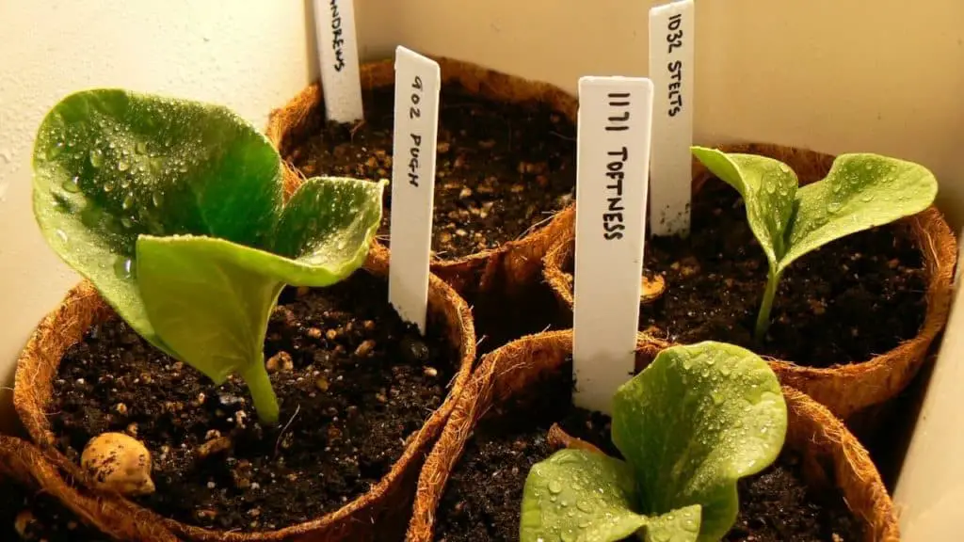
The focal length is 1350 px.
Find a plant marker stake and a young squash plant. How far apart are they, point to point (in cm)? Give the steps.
Plant marker stake: at (610, 233), depth ≈ 30.8 cm
Young squash plant: at (192, 225), depth ≈ 30.5 cm
Offset across the image ≈ 9.5 cm
Depth offset = 30.8 - 30.5 = 0.3 cm
Straight-line distance = sqrt(offset across the image^2 + depth offset^2) = sqrt(9.5^2 + 0.3^2) = 9.5 cm
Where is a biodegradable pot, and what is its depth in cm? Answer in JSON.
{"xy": [829, 378], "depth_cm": 33.3}
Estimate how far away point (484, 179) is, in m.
0.426
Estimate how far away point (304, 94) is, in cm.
43.6
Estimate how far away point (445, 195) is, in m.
0.419
